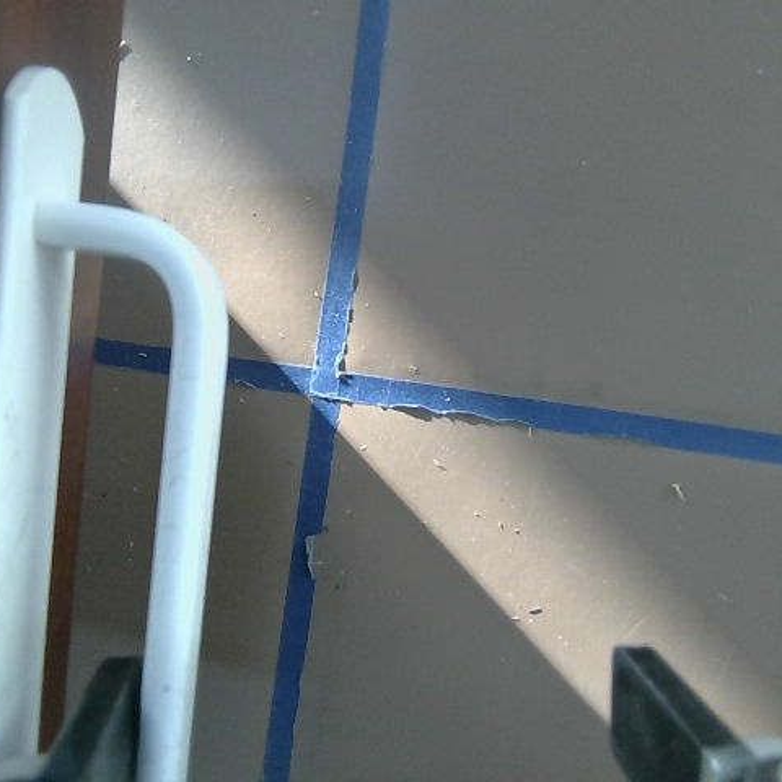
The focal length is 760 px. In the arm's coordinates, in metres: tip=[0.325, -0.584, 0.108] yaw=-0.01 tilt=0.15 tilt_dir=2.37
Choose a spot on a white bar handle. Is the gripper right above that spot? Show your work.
White bar handle: at (43, 224)
Where the gripper would land: (390, 558)
Offset right in the image ~ -0.046 m
Offset up in the image ~ 0.085 m
Image right, in the arm's axes = (cos(yaw), sin(yaw)) = (cos(-0.01), sin(-0.01)) = (1.000, -0.010)
Image up, in the arm's axes = (-sin(yaw), cos(yaw)) = (0.010, 1.000)
Move = offset right * image right + offset up * image up = -0.046 * (1.000, -0.010) + 0.085 * (0.010, 1.000) = (-0.045, 0.085) m
Goal = tip + move = (0.325, -0.584) + (-0.045, 0.085) = (0.280, -0.499) m
Distance to move = sqrt((-0.045)**2 + 0.085**2) = 0.096 m
Lined up (within 0.02 m)? 0.096 >= 0.02, so no
